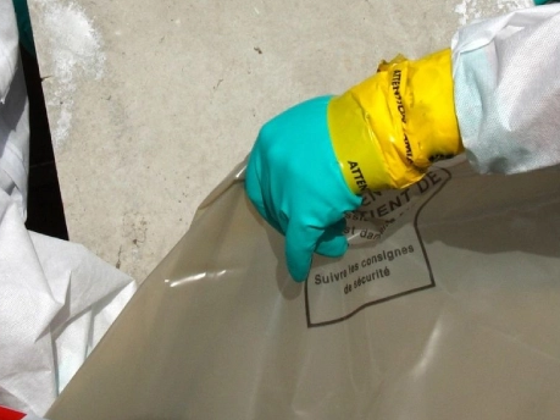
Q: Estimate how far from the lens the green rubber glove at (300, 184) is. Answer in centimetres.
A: 86.4
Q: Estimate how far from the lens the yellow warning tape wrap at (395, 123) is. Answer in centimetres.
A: 86.7
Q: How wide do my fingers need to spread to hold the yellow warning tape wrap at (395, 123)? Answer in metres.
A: 0.073
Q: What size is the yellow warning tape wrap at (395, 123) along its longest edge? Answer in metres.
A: 0.111
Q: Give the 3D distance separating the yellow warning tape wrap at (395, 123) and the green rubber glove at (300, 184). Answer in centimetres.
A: 7.4
